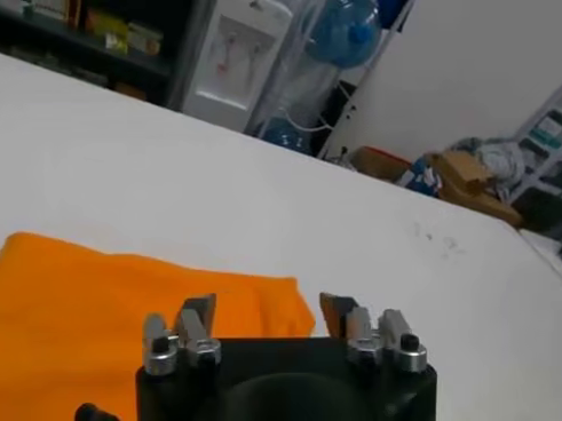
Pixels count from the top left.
distance camera to the shirt at column 81, row 310: 277 mm
which nearer the surface at column 131, row 160 or the surface at column 95, row 264: the surface at column 95, row 264
front-most of the surface at column 159, row 308, the surface at column 247, row 252: the surface at column 159, row 308
Distance (the surface at column 361, row 164, the shirt at column 81, row 310): 2135 mm
